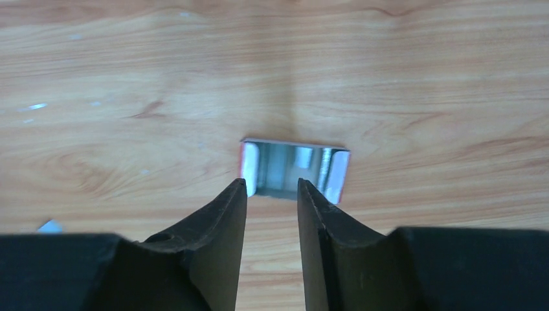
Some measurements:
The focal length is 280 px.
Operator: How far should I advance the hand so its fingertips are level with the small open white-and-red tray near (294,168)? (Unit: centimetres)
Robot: 3.1 centimetres
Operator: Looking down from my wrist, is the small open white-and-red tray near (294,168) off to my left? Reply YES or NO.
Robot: NO
